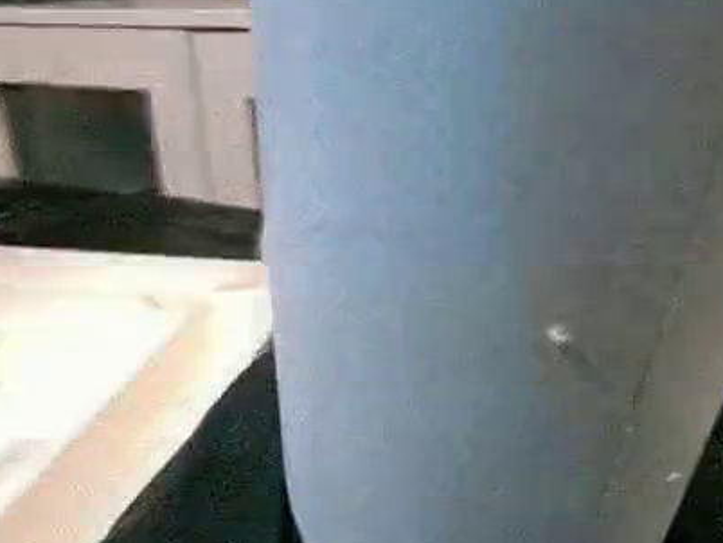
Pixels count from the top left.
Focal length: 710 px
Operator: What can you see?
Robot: A large smooth blue-grey surface up close, a pale structure with a dark rectangular opening, a brightly lit pale surface, and some dark areas.
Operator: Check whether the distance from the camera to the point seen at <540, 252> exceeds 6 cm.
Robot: No
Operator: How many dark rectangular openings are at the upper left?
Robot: There is one dark rectangular opening at the upper left.
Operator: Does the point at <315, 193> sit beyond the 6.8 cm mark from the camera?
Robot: No
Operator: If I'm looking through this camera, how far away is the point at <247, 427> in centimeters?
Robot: 7.5 cm
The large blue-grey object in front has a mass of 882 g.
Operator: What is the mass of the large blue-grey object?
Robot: 882 g
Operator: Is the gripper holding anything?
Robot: It's not clear, as no gripper fingers can be made out and a large blue-grey surface fills much of the view.
